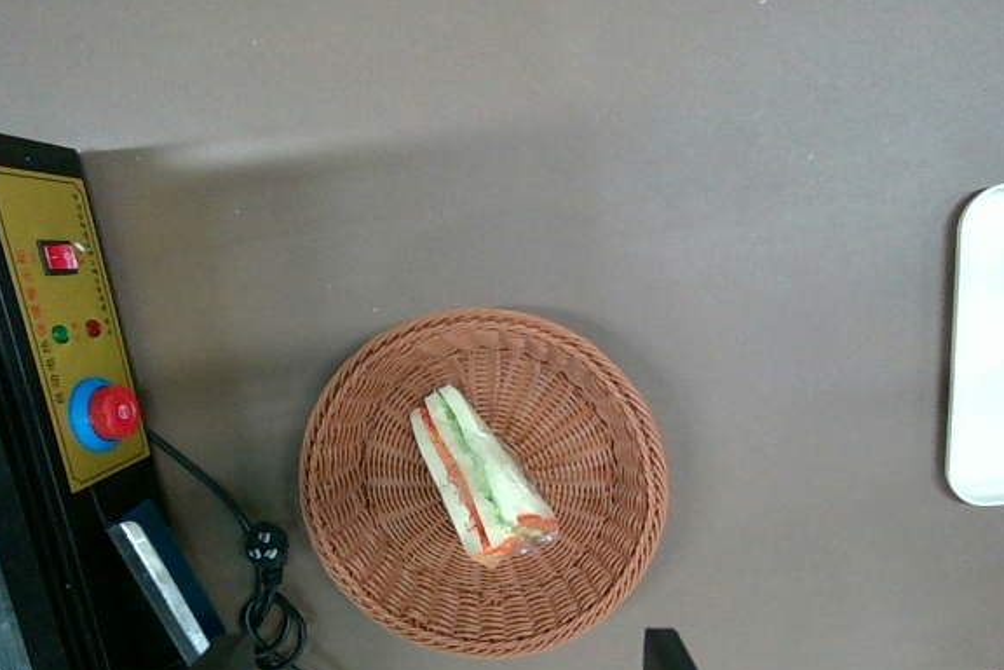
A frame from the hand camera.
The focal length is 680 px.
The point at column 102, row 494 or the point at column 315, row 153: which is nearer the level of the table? The point at column 315, row 153 is lower.
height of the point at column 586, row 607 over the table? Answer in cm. It's 5.1 centimeters up.
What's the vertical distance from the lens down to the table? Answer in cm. It's 56.6 centimeters up.
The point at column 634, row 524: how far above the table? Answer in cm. Its height is 4.2 centimeters.
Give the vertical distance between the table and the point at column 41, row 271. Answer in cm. Its height is 9.1 centimeters.
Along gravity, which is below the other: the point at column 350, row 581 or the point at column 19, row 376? It's the point at column 350, row 581.
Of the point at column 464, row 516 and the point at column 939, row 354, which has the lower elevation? The point at column 939, row 354 is lower.
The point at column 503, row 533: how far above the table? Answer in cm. Its height is 12.7 centimeters.
